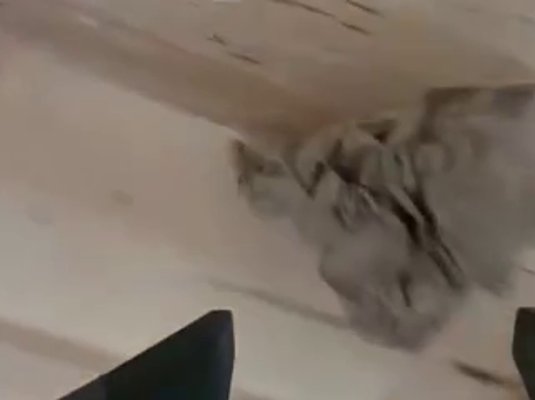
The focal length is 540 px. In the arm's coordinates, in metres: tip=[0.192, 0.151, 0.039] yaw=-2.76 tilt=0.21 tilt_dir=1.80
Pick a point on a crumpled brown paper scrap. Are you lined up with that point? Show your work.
Crumpled brown paper scrap: pixel (395, 219)
Where the gripper would land: (366, 213)
Error right in the picture: about 0.008 m
Error up in the picture: about -0.001 m
Picture right, in the arm's axes = (cos(yaw), sin(yaw)) = (cos(-2.76), sin(-2.76)) = (-0.928, -0.372)
Picture up, in the arm's axes = (-sin(yaw), cos(yaw)) = (0.372, -0.928)
Move = error right * picture right + error up * picture up = 0.008 * (-0.928, -0.372) + (-0.001) * (0.372, -0.928) = (-0.008, -0.002) m
Target = tip + move = (0.192, 0.151) + (-0.008, -0.002) = (0.184, 0.149) m
Distance to move = sqrt((-0.008)^2 + (-0.002)^2) = 0.008 m
Lined up (within 0.02 m)? 0.008 < 0.02, so yes
